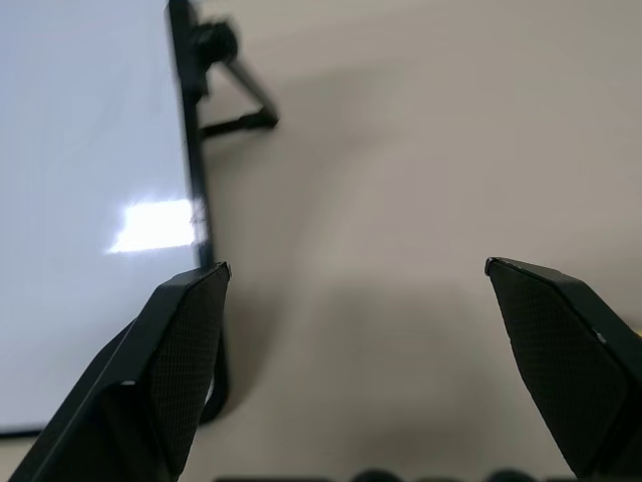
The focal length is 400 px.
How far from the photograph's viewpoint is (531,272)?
0.084 meters

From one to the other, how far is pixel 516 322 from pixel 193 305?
0.235 feet

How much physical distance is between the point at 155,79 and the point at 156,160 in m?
0.028

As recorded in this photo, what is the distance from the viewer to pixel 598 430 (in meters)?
0.064

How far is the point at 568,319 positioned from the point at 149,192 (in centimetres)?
11.8

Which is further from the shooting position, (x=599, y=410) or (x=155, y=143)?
(x=155, y=143)

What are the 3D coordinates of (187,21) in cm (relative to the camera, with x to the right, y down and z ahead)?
(-4.1, -7.0, 12.5)

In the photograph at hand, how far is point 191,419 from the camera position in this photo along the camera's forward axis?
74 millimetres

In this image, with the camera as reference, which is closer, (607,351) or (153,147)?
(607,351)

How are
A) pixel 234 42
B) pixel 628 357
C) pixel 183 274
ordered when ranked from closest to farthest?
pixel 628 357
pixel 183 274
pixel 234 42

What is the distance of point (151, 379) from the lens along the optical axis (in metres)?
0.060

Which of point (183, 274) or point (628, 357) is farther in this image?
point (183, 274)

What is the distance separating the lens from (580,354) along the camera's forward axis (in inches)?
2.67

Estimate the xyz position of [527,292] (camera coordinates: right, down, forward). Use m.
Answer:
(0.046, 0.011, 0.085)

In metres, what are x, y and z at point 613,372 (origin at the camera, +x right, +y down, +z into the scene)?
(0.046, 0.020, 0.061)

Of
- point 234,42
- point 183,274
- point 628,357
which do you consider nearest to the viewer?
point 628,357

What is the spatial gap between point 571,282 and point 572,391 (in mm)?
20

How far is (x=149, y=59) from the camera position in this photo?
13.5cm

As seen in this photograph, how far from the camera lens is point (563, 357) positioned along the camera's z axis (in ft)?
0.237

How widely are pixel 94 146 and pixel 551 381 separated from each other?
0.145 meters

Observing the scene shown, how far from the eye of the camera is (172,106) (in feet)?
0.426

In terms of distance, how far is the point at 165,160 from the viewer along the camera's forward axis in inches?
5.04
